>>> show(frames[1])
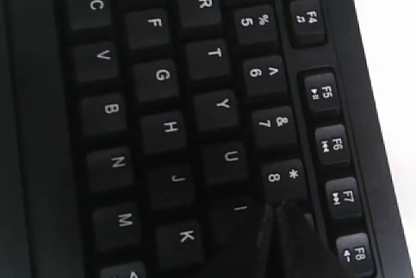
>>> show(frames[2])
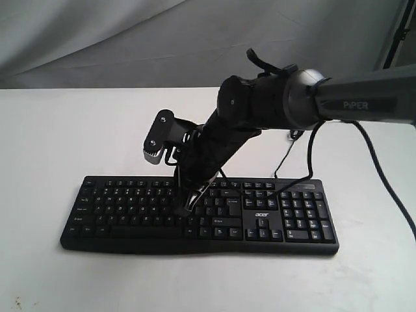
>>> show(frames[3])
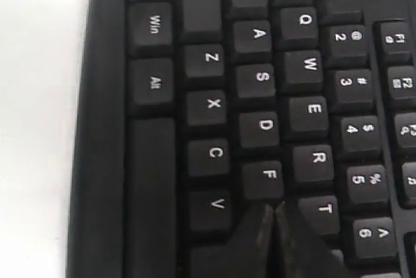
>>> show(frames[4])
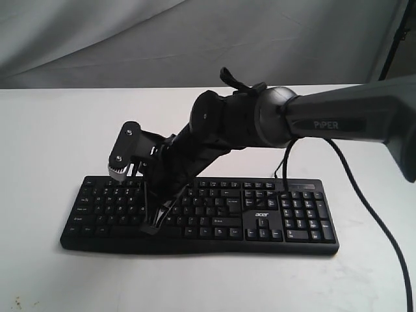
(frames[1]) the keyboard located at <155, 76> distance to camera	15.1 centimeters
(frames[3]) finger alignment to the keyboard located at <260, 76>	left: 0.4 centimeters and up: 3.8 centimeters
